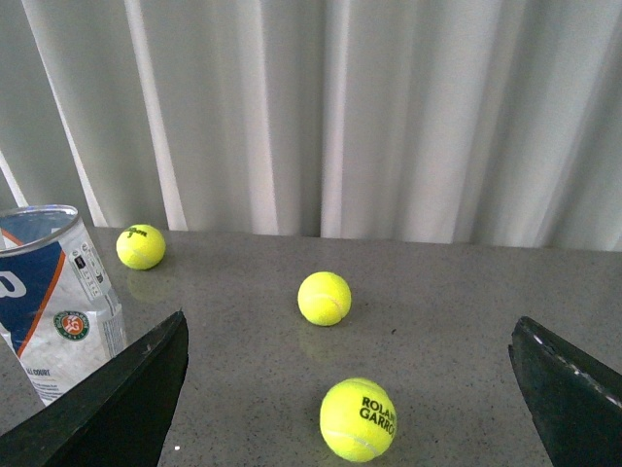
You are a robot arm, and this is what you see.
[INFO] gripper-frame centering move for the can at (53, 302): Left 18 cm and down 9 cm.
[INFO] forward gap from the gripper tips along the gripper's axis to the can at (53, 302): 12 cm.
